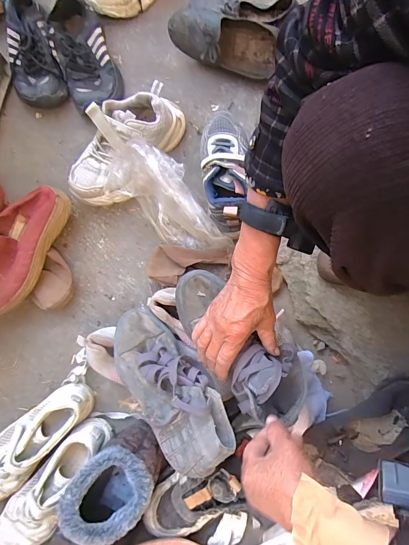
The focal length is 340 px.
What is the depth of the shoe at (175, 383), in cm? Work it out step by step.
Edge pixels: (125, 312), (214, 470)
True size across the line of sight ~ 24.4 cm
Size in the image = sqrt((214 - 125)**2 + (470 - 312)**2) = 181 px
Distance = focal length * true size / size in the image = 340 * 24.4 / 181 = 45.8 cm
